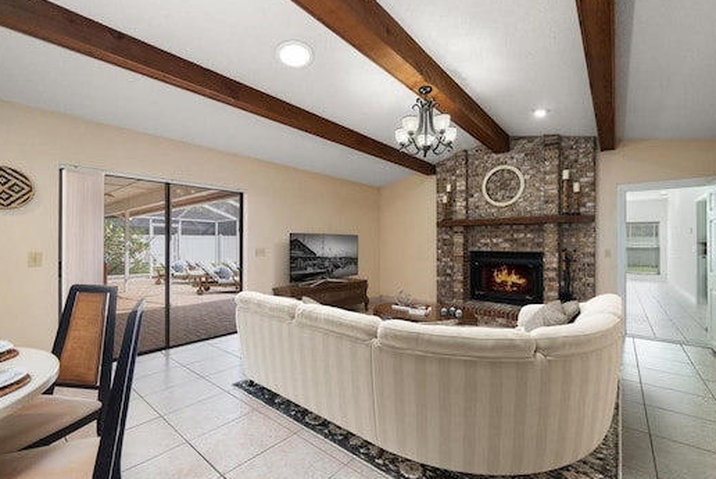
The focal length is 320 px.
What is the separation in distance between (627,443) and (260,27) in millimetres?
3666

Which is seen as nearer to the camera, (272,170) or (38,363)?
(38,363)

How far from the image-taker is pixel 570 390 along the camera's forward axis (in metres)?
1.43

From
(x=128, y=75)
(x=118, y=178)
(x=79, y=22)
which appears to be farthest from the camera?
(x=118, y=178)

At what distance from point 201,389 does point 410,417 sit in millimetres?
1976

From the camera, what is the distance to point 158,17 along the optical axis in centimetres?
225

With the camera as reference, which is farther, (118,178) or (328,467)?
(118,178)

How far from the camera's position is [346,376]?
1.85 meters

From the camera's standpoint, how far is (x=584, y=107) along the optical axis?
338 cm

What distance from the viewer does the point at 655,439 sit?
1844 millimetres

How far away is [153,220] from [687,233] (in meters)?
11.2

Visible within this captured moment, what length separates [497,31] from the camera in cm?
226

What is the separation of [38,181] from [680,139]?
267 inches

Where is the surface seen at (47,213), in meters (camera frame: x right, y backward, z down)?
(-2.81, -3.16, -0.23)

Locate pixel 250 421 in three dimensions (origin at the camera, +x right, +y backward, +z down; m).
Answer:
(-0.72, -2.23, 1.25)

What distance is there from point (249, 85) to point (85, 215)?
6.99 ft

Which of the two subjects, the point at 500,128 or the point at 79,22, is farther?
the point at 500,128

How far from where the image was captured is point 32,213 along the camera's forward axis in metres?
3.09

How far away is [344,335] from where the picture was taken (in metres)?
1.81

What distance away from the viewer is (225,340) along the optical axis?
410 centimetres

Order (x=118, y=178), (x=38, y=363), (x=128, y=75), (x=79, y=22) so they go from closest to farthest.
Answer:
(x=38, y=363) < (x=79, y=22) < (x=128, y=75) < (x=118, y=178)

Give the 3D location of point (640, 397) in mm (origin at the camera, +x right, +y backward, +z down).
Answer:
(2266, -2358, 1267)

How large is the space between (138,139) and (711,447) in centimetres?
541
